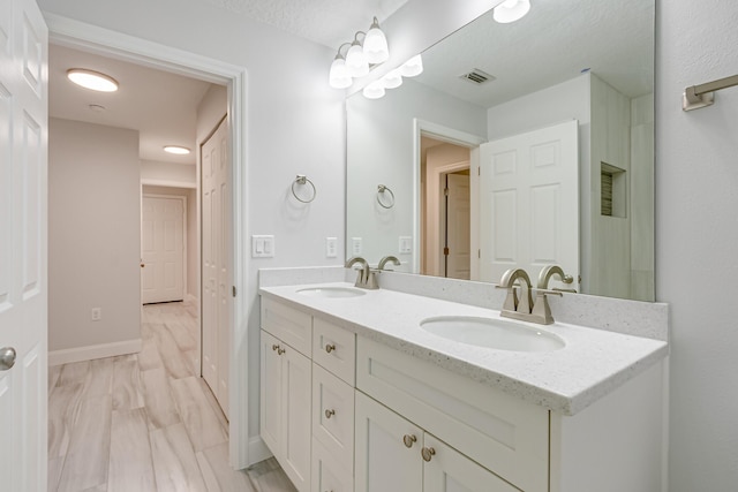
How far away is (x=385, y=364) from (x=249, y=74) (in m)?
1.61

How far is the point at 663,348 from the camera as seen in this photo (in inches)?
35.4

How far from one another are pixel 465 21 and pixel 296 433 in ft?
6.14

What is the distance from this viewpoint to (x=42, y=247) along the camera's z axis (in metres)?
1.24

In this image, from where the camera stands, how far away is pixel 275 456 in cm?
172

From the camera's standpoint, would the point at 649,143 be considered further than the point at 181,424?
No

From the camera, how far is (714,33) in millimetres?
877

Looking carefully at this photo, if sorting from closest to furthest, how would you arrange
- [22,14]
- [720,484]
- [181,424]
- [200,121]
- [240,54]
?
[720,484] < [22,14] < [240,54] < [181,424] < [200,121]

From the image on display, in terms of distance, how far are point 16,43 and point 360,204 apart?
4.88ft

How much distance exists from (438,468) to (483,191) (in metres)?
1.02

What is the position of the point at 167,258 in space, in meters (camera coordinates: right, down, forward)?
(-3.72, 0.23, 6.50)

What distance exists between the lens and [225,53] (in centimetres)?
175

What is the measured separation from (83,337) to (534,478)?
13.6ft

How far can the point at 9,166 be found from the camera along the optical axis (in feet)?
3.13

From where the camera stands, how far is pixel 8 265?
3.13 ft

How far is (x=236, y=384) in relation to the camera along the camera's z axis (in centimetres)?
180

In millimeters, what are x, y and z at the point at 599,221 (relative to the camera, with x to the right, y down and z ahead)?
(722, -76, 1104)

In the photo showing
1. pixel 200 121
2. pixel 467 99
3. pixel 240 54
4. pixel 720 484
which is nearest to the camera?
pixel 720 484

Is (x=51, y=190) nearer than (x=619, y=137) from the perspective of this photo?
No

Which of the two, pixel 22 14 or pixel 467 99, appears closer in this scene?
pixel 22 14

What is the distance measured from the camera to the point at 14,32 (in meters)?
0.97

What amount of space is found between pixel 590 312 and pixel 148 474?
6.84 ft

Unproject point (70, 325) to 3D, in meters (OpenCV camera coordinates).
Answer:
(-2.84, 0.76, 3.35)
